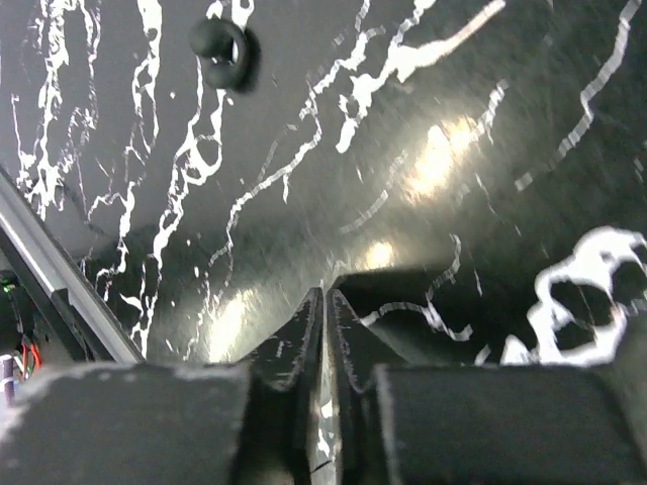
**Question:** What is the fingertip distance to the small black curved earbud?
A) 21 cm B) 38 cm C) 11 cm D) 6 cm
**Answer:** C

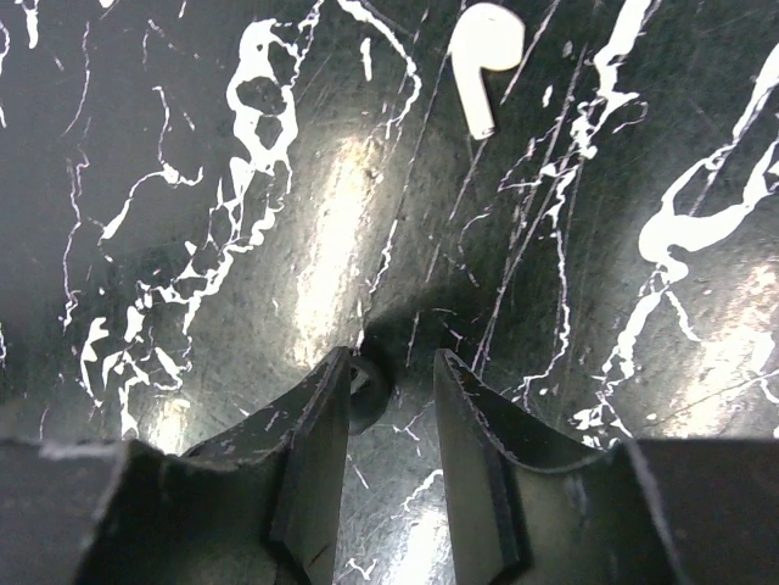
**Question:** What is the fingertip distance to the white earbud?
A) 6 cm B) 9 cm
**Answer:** B

